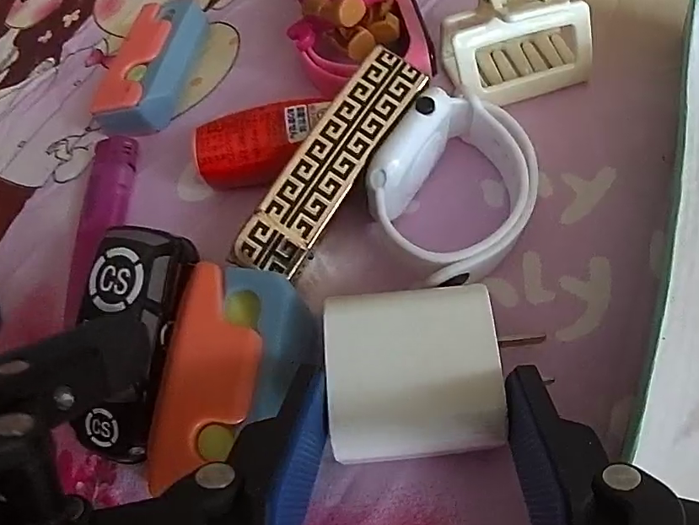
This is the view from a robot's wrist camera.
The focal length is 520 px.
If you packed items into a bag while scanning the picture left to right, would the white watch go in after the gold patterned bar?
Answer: yes
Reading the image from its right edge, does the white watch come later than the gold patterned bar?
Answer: no
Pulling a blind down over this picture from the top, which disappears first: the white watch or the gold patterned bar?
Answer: the white watch
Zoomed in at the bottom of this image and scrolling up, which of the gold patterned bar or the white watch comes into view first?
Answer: the gold patterned bar
